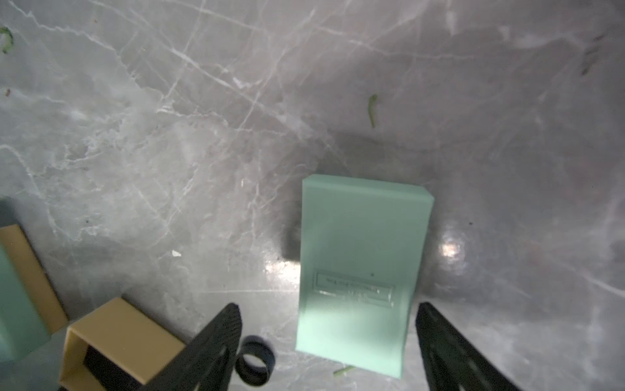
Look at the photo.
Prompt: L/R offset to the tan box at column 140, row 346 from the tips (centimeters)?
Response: Left: 11.0 cm.

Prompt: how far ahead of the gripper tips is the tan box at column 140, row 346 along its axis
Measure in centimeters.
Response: 1.5 cm.

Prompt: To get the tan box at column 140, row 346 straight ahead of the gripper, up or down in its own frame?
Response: Down.

